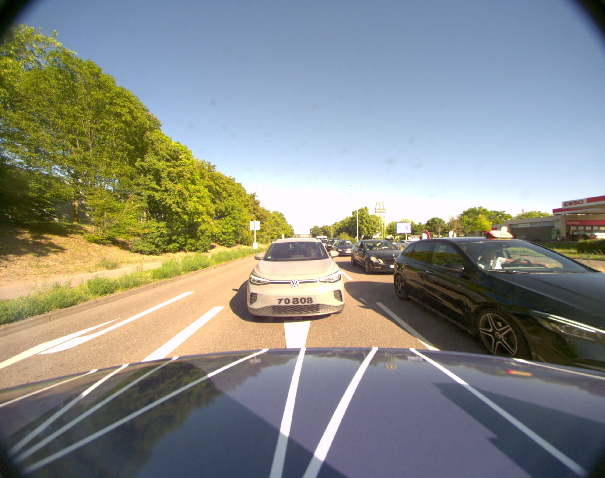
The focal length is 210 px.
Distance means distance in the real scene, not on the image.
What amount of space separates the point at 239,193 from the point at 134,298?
28.9 meters

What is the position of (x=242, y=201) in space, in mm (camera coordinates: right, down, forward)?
(-9416, -6068, 32631)

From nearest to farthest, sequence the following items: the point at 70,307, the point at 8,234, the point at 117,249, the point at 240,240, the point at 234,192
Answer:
1. the point at 70,307
2. the point at 8,234
3. the point at 117,249
4. the point at 234,192
5. the point at 240,240

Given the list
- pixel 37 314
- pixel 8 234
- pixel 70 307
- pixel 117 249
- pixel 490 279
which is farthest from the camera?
pixel 117 249

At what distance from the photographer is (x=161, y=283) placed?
8204 mm

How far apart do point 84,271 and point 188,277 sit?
4586 mm

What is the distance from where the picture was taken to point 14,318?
13.4 ft

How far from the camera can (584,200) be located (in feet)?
86.4

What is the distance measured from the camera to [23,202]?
9839mm

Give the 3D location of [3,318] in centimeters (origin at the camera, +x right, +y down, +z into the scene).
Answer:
(-549, 140, 389)

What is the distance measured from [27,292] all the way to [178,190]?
9501 millimetres

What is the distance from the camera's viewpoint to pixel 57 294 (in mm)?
6005

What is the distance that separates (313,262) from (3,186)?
14.4 metres

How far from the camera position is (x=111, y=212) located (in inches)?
674

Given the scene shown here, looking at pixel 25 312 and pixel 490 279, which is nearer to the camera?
pixel 490 279

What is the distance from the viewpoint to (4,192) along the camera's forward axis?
30.7ft

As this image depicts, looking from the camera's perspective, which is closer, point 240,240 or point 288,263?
point 288,263

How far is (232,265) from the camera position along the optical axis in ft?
51.4

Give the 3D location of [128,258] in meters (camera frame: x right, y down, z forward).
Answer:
(-10.71, 1.07, 12.97)

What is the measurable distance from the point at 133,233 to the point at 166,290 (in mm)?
12353

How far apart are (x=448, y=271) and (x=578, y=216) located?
5175 centimetres

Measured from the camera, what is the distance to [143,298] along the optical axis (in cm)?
674
